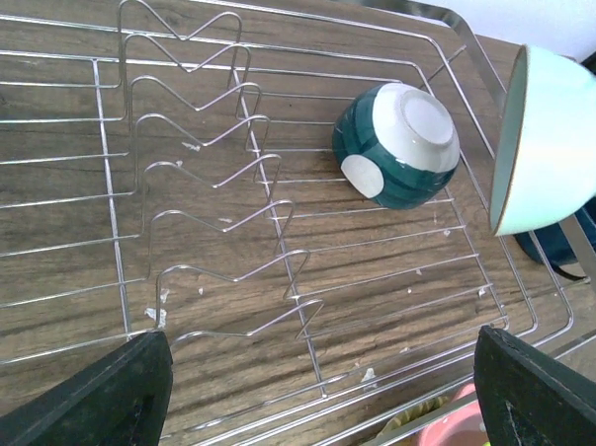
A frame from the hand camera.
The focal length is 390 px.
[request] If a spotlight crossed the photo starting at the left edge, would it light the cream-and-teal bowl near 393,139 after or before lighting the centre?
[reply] After.
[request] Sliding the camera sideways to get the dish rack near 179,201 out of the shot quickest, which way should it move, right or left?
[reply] Right.
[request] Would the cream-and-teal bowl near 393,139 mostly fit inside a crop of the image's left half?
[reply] No.
